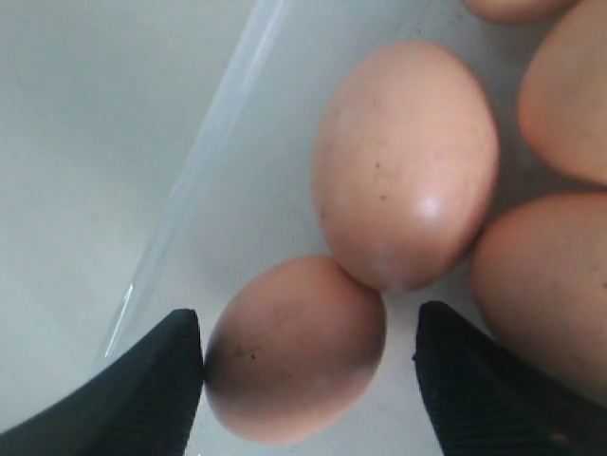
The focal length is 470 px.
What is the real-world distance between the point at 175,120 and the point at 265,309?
108 millimetres

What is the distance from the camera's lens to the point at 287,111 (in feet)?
0.534

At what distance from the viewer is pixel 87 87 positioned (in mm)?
213

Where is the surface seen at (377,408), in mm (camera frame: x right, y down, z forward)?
(24, 63, 150)

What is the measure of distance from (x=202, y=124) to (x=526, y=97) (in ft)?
0.405

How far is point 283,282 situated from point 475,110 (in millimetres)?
56

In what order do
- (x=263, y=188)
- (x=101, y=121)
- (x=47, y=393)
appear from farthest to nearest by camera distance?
1. (x=47, y=393)
2. (x=101, y=121)
3. (x=263, y=188)

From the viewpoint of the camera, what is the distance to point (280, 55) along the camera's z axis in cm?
16.3

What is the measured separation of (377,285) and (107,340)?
0.157 m

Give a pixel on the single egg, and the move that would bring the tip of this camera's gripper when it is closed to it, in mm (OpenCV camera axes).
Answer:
(293, 351), offset (-3, -3, -19)

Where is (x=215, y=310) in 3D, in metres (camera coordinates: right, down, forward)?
(-0.034, 0.039, 0.182)

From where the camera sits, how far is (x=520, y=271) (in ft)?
0.286

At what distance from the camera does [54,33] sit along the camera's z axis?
0.734ft

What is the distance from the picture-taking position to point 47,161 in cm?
23.0

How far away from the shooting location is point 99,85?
0.210 meters

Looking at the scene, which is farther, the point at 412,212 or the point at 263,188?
the point at 263,188

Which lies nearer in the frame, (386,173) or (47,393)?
(386,173)

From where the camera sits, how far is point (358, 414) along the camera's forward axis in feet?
0.501
